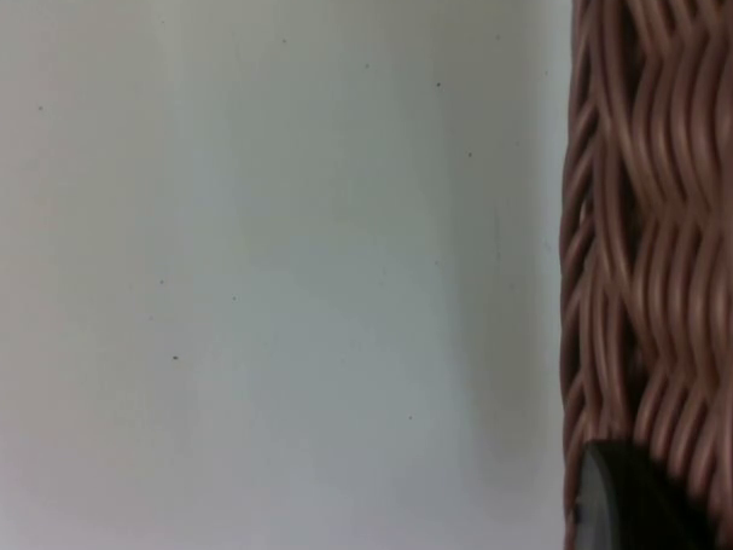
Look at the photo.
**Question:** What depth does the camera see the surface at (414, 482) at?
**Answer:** It's about 29.7 cm away.

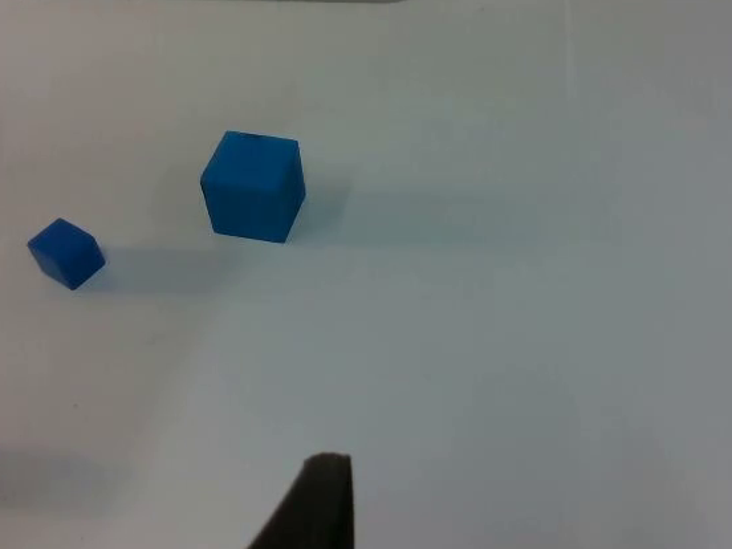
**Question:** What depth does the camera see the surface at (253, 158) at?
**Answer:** It's about 51.6 cm away.

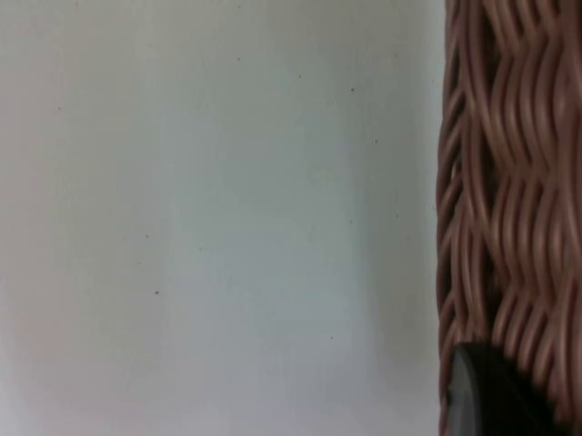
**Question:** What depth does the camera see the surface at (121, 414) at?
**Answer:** It's about 25.2 cm away.

